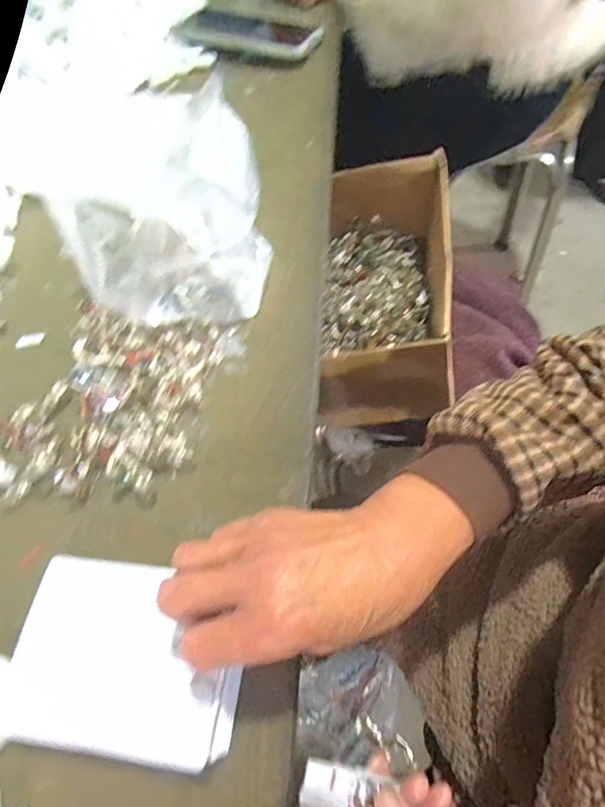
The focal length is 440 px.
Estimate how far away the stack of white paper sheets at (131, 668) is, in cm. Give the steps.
Endpoints: (16, 644), (240, 685)
Actual span ≈ 13.4 cm
Apparent span = √((240 − 16)² + (685 − 644)²) = 228 px
Distance from the camera = focal length × actual span ÷ apparent span = 440 × 13.4 ÷ 228 = 25.9 cm
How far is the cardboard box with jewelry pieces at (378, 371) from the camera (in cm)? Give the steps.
Endpoints: (385, 162), (389, 423)
Actual span ≈ 31.1 cm
Apparent span = √((389 − 385)² + (423 − 162)²) = 261 px
Distance from the camera = focal length × actual span ÷ apparent span = 440 × 31.1 ÷ 261 = 52.4 cm
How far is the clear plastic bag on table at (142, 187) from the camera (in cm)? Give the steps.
Endpoints: (155, 94), (155, 326)
Actual span ≈ 17.4 cm
Apparent span = 326 − 94 = 232 px
Distance from the camera = focal length × actual span ÷ apparent span = 440 × 17.4 ÷ 232 = 33.0 cm
